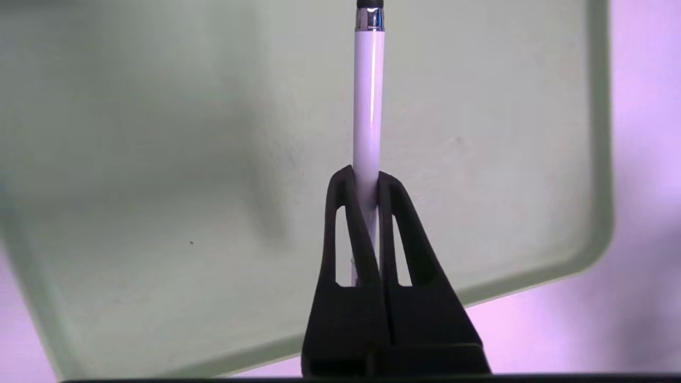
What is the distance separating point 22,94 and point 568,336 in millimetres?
404

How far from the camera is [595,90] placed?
24.1 cm

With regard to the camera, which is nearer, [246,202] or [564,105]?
[246,202]

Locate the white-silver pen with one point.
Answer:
(368,100)

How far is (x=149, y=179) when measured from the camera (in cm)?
19.9

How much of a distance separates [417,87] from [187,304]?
0.200 meters

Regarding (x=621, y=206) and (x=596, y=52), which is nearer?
(x=596, y=52)

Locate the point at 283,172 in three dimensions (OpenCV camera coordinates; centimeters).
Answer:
(-3.5, -1.3, 21.2)

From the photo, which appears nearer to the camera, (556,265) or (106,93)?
(106,93)

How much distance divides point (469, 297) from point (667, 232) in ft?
0.586

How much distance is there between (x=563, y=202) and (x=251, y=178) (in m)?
0.225

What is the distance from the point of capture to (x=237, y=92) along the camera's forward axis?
200mm

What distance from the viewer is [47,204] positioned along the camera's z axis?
191 millimetres

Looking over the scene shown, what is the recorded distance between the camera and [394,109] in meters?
0.219

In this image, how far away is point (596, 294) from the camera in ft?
0.896

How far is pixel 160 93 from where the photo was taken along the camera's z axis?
7.59 inches

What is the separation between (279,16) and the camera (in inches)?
7.79

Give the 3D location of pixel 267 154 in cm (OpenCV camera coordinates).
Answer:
(-4.4, -2.4, 20.9)
